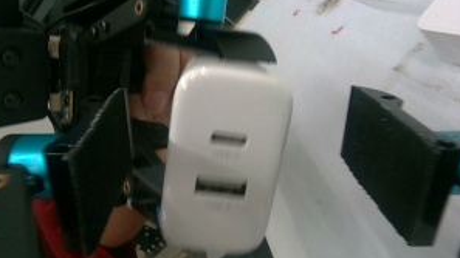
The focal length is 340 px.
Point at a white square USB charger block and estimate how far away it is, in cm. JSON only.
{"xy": [231, 105], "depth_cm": 8.4}
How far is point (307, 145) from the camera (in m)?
0.250
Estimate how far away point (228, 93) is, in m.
0.083
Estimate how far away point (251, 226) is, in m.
0.093
